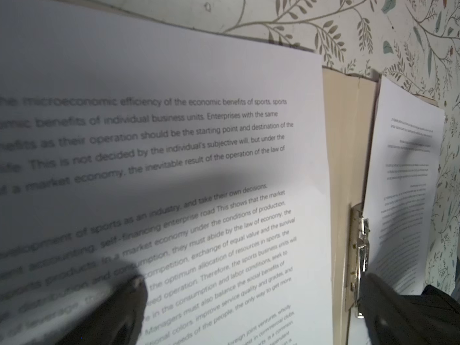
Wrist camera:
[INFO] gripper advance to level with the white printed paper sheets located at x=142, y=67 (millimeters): 35
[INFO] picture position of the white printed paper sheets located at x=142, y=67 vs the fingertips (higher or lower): higher
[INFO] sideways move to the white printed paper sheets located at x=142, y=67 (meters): left by 0.04
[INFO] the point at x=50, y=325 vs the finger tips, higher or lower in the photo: lower
